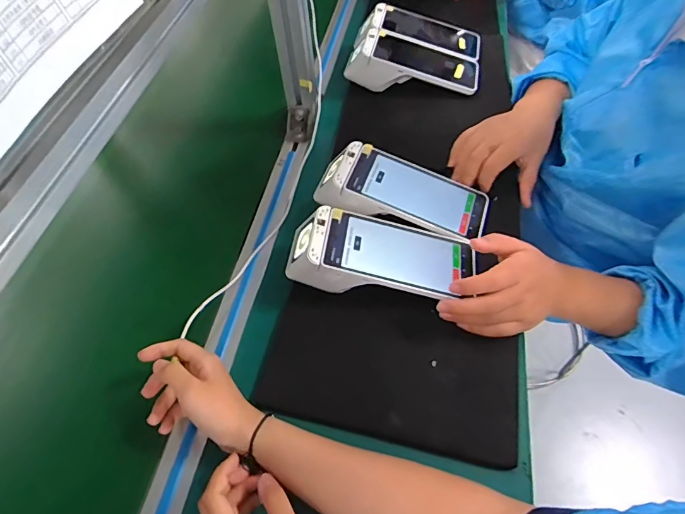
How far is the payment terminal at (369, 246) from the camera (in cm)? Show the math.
Edges: (296, 229), (472, 274)
Physical size ≈ 20.2 cm
Size in the image = √((472 − 296)² + (274 − 229)²) = 182 px
Focal length ≈ 430 px
Depth = focal length × physical size ÷ size in the image = 430 × 20.2 ÷ 182 = 47.7 cm
